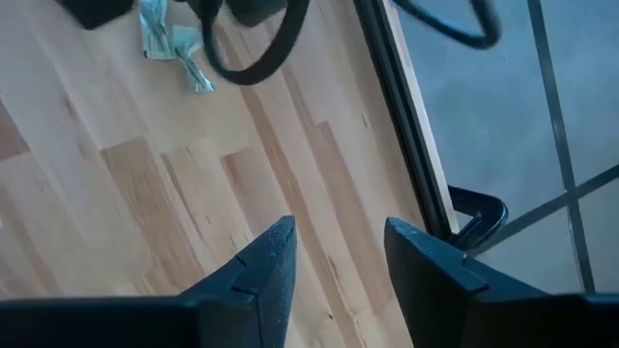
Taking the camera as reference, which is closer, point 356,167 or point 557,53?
point 356,167

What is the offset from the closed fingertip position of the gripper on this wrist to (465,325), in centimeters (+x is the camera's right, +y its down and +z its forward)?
(1.9, 1.0, -5.0)

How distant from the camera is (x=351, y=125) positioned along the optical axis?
1.088 ft

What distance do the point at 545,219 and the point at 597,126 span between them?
1.929 feet

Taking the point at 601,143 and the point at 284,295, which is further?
the point at 601,143

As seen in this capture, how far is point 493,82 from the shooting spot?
4.735 ft

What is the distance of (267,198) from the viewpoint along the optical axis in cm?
31.6

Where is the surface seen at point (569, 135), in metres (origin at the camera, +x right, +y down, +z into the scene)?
(1.353, -0.208, 1.630)

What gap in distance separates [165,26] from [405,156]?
0.27 meters

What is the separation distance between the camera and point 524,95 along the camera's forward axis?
4.943 ft

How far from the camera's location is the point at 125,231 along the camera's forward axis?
283 mm

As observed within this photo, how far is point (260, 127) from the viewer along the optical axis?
305mm

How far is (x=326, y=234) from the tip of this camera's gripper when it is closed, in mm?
235

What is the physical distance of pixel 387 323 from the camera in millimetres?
377

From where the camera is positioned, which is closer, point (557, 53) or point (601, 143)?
point (557, 53)

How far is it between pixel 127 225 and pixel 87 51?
0.499 ft

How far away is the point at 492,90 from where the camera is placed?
4.748 ft

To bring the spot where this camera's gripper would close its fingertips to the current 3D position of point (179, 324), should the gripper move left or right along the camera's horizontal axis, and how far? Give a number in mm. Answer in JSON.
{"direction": "left", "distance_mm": 26}

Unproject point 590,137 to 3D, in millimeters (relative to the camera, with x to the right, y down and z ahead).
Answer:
(1505, -204, 1676)

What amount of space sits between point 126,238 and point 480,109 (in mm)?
1537

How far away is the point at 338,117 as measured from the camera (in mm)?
327

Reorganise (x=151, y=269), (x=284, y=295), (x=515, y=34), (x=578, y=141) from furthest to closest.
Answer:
(x=578, y=141) > (x=515, y=34) > (x=151, y=269) > (x=284, y=295)

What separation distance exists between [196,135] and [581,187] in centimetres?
213.4

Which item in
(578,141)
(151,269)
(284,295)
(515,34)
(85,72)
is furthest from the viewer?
(578,141)

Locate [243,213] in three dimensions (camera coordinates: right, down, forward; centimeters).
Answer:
(-6.9, 3.8, 31.1)

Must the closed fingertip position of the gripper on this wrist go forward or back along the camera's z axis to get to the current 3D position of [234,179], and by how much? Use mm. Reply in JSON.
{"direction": "forward", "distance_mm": 196}

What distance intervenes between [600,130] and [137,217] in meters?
2.25
